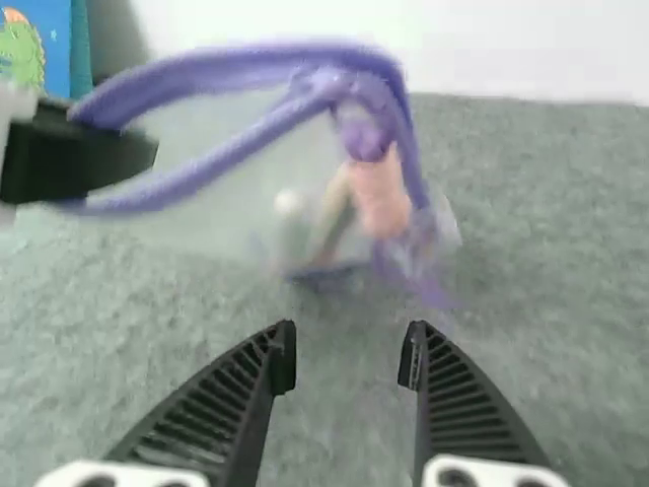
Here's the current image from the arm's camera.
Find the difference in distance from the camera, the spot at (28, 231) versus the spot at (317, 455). ~160 mm
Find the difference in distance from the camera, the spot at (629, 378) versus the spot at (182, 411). ~175 mm
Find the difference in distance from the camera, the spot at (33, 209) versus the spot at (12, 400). ~137 mm
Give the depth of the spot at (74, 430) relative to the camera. ~282 mm
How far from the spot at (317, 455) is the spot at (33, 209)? ~364 mm
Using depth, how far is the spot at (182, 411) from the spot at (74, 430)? ~243 mm
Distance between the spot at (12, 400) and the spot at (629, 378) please ~387 mm
